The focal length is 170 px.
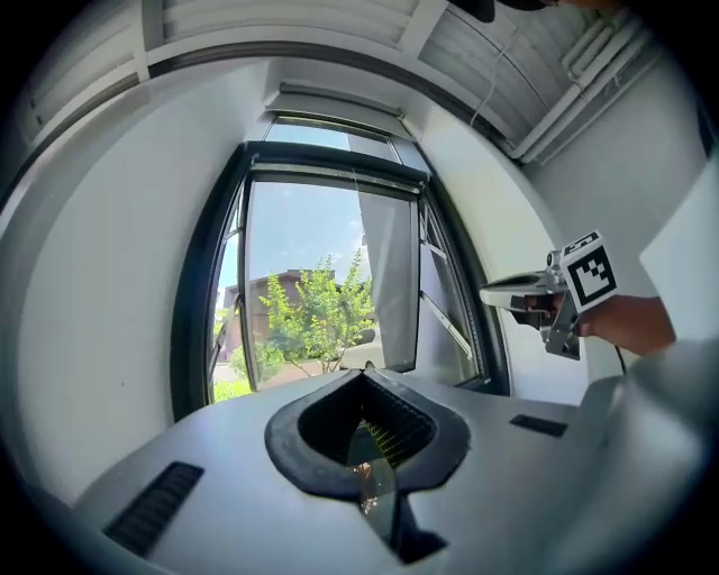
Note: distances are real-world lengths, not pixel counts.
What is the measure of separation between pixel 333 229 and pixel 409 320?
19.59 inches

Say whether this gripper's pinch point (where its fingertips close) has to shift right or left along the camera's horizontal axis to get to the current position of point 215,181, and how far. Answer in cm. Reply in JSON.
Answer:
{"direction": "left", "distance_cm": 36.8}

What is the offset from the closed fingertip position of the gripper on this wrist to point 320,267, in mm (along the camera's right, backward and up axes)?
(-149, -482, 123)

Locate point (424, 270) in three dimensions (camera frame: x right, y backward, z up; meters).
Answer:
(0.269, -0.689, 0.073)

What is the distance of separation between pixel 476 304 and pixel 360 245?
0.459 metres

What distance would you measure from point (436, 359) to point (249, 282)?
0.766 meters

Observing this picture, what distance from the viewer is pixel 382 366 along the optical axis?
0.694 metres

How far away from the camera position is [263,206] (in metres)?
0.508

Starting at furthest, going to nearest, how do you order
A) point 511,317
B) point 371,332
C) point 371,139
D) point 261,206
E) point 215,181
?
point 371,139 → point 371,332 → point 261,206 → point 511,317 → point 215,181

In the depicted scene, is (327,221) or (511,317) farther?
(327,221)

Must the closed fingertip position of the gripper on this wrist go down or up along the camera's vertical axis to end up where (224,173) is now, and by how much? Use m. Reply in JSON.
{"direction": "up", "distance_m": 0.358}

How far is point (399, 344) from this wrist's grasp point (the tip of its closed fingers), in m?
0.670

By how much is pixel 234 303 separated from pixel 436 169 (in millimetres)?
948

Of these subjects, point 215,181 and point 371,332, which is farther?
point 371,332

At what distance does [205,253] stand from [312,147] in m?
0.479

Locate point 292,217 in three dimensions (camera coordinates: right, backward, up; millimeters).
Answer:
(-238, -548, 247)

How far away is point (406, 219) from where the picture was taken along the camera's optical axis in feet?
2.352

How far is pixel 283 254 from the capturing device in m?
0.542

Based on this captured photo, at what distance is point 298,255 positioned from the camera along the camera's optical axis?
1.841 ft

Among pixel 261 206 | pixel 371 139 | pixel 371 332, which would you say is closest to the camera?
pixel 261 206

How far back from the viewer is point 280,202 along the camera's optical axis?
52.9 centimetres

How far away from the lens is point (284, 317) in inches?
21.62

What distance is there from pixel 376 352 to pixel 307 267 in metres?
0.440

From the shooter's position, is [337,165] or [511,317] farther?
[337,165]

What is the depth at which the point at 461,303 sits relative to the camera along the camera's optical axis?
492 mm

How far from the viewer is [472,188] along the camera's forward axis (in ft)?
1.600

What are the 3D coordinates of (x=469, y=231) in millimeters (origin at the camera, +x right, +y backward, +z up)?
(386, -529, 198)
